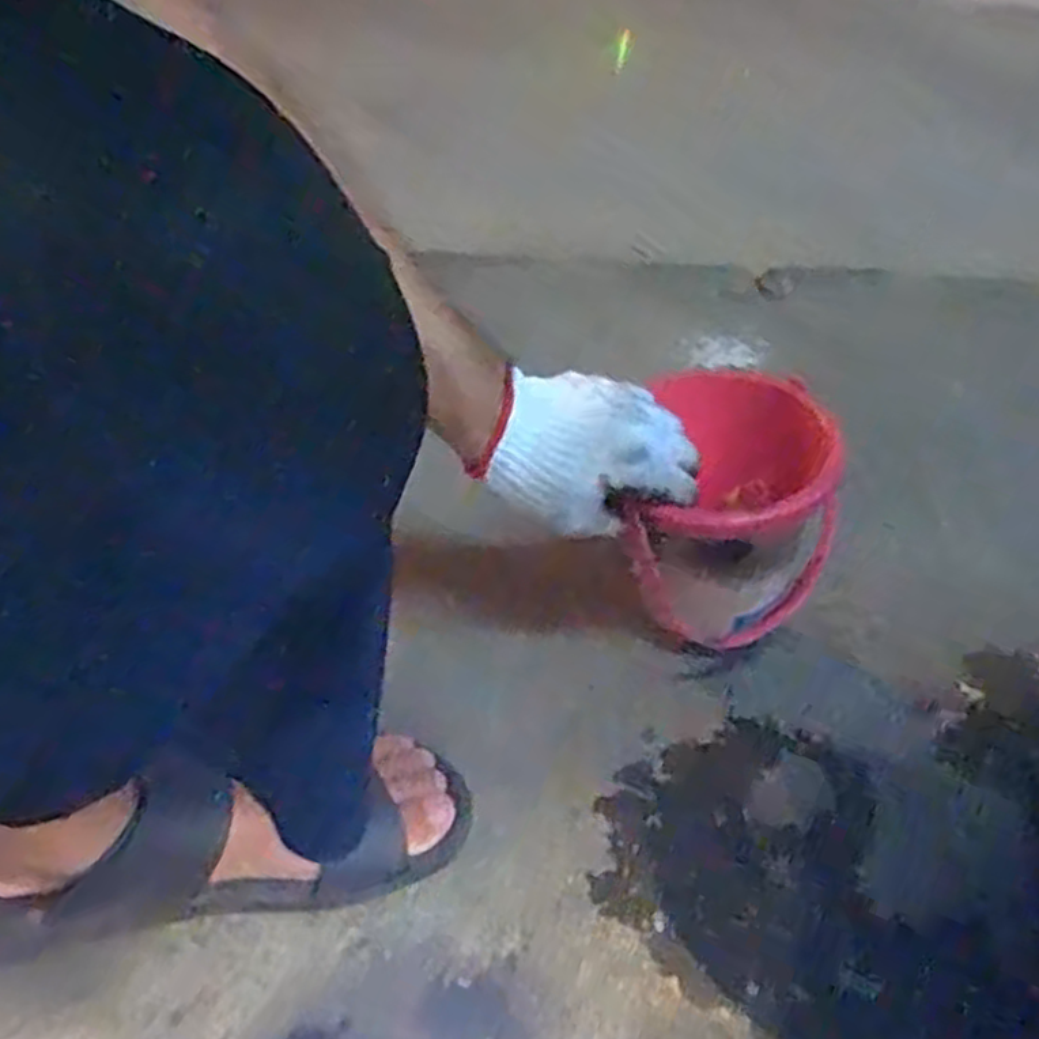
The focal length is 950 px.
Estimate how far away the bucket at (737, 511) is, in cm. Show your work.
Endpoints: (726, 368), (726, 653)
Physical size ≈ 18.1 cm
Size in pixels = 653 - 368 = 285 px
Depth = focal length · physical size / size in pixels = 950 · 18.1 / 285 = 60.3 cm
